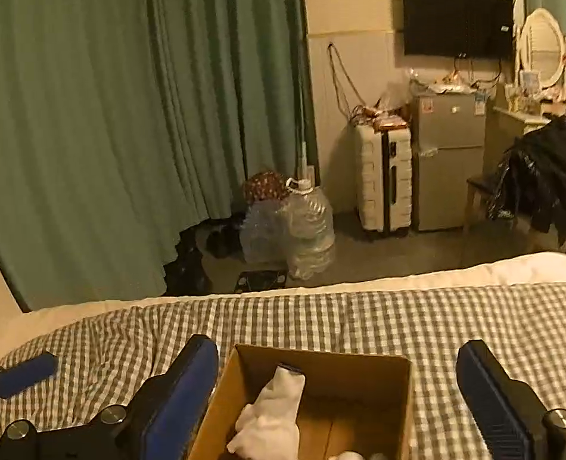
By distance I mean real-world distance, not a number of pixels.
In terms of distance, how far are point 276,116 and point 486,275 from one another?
1.774 meters

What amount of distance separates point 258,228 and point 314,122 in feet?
2.413

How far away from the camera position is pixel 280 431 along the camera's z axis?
1.210ft

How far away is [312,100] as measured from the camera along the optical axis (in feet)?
6.941

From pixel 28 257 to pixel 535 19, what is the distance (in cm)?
287.2

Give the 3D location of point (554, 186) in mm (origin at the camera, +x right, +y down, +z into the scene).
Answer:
(985, -171, 1075)

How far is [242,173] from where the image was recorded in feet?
7.908

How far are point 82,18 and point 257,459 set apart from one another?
175.5 cm

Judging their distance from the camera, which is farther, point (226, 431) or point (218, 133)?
point (218, 133)

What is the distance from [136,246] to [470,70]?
2151 millimetres

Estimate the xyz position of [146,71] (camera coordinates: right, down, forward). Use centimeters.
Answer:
(-83.3, -92.8, 193.8)

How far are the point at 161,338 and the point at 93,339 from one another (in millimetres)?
139

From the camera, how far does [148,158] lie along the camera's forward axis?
201.0cm

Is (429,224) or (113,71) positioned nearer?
(113,71)

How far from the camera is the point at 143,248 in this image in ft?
5.778

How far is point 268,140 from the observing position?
2343 millimetres

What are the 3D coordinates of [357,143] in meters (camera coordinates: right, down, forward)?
(0.385, -0.459, 1.886)

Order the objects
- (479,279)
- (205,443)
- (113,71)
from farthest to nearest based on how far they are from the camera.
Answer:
1. (113,71)
2. (479,279)
3. (205,443)

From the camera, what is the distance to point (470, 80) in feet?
6.340

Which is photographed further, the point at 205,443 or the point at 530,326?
the point at 530,326

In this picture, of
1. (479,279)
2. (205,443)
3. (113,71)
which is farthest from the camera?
(113,71)

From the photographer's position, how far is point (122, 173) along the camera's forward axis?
1.708 m

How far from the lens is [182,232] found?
2330mm
